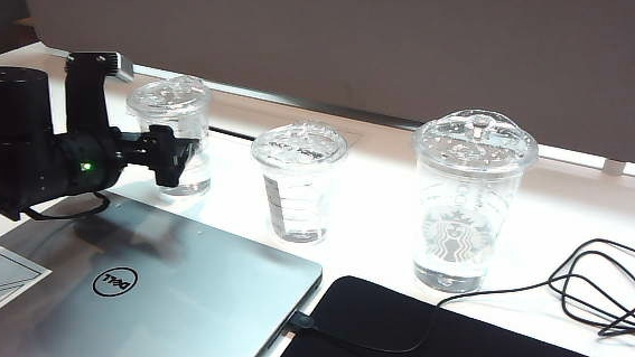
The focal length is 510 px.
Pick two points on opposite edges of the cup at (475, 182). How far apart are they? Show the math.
True size ≈ 16.2 cm
Edge pixels: (475, 110), (476, 289)
Size in the image = √((476 - 475)² + (289 - 110)²) = 179 px
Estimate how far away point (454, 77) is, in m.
0.677
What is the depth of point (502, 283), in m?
0.485
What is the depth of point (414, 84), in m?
0.711
